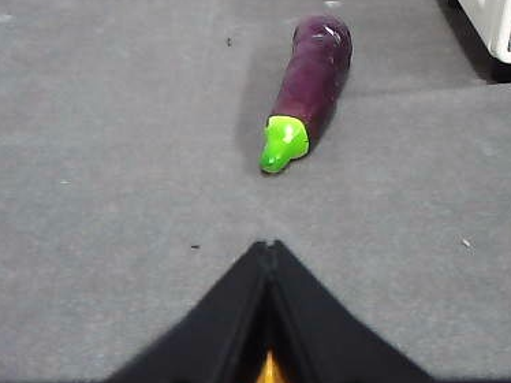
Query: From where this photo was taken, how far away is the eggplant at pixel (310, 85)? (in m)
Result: ~0.387 m
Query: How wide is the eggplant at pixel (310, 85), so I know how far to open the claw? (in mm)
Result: ~39 mm
